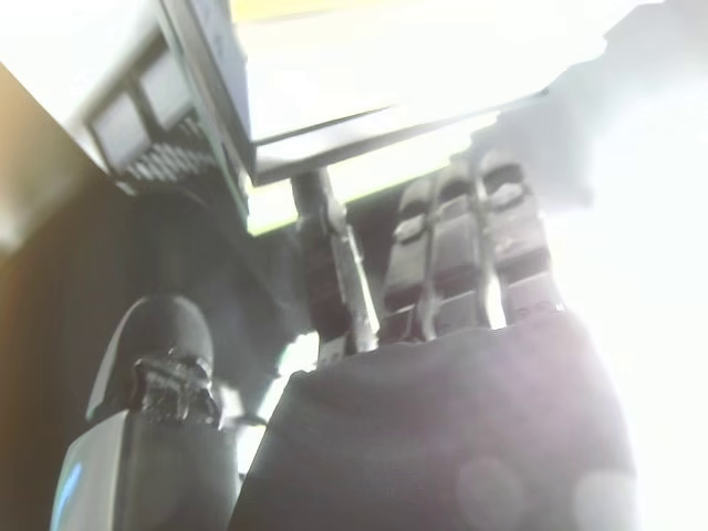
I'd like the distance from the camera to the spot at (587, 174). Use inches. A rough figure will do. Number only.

10

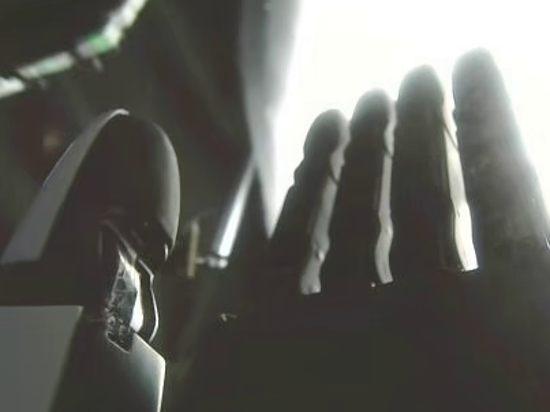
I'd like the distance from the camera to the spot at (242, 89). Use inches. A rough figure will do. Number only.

22

